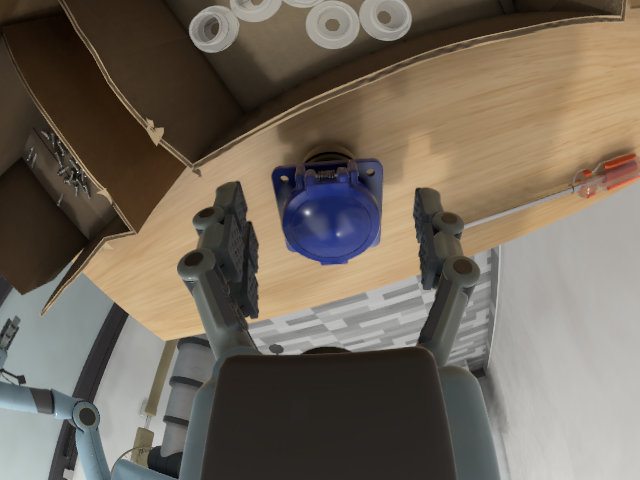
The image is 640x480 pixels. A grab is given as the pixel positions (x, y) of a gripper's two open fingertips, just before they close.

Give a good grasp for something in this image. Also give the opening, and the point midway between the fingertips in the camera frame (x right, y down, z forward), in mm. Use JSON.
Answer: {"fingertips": [[262, 200], [397, 194]], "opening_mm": 81, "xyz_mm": [6, -25, 161]}

